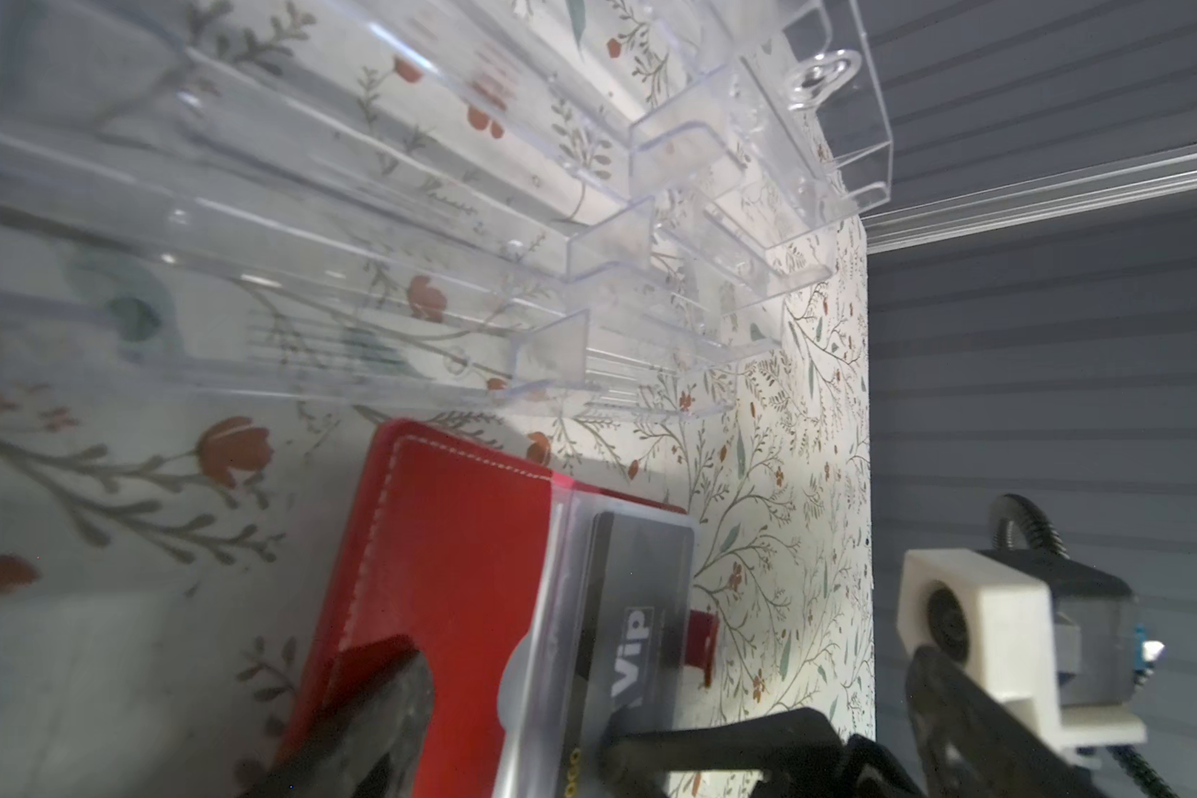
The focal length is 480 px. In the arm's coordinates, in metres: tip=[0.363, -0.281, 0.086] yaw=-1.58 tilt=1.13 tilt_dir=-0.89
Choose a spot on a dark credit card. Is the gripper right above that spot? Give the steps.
Dark credit card: pixel (629, 654)
Going straight down, the gripper lands at: (512, 634)
Error right in the picture ~ 0.046 m
Error up in the picture ~ -0.018 m
Picture right, in the arm's axes = (cos(yaw), sin(yaw)) = (cos(-1.58), sin(-1.58)) = (-0.009, -1.000)
Picture up, in the arm's axes = (-sin(yaw), cos(yaw)) = (1.000, -0.009)
Move = error right * picture right + error up * picture up = 0.046 * (-0.009, -1.000) + (-0.018) * (1.000, -0.009) = (-0.018, -0.046) m
Goal = tip + move = (0.363, -0.281) + (-0.018, -0.046) = (0.345, -0.327) m
Distance to move = sqrt((-0.018)**2 + (-0.046)**2) = 0.049 m
Lined up (within 0.02 m)? 0.049 >= 0.02, so no
